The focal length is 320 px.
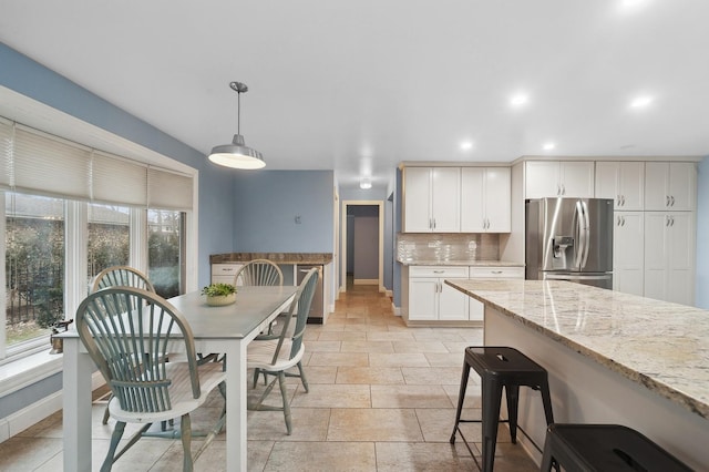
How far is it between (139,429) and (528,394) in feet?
8.03

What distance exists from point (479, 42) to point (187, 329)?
2.12 meters

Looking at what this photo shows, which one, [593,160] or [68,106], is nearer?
[68,106]

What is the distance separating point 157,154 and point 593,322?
3.70 m

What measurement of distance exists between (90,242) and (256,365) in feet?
6.41

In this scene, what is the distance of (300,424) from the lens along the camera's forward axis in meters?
2.11

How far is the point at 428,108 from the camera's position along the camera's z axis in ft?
8.84

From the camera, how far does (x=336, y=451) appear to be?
72.9 inches

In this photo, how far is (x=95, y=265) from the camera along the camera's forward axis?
274 centimetres

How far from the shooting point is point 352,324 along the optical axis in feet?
15.0

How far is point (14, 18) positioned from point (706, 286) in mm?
6867

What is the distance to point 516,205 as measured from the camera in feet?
14.4

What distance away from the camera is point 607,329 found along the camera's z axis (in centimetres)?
108

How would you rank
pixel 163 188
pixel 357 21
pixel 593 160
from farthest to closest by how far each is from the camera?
pixel 593 160 → pixel 163 188 → pixel 357 21

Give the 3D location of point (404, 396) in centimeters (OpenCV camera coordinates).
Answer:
(40, 126, 249)

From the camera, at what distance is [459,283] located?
7.43ft

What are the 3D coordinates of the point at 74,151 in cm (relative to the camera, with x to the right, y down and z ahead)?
(-210, -64, 239)

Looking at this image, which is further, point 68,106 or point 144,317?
point 68,106

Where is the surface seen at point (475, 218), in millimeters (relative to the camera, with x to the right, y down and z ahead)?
(1747, -247, 4574)

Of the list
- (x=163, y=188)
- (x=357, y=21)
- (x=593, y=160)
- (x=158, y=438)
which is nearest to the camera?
(x=357, y=21)

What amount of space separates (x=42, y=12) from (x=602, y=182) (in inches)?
216

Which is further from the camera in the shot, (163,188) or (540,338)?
(163,188)

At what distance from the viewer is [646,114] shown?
2.79 m
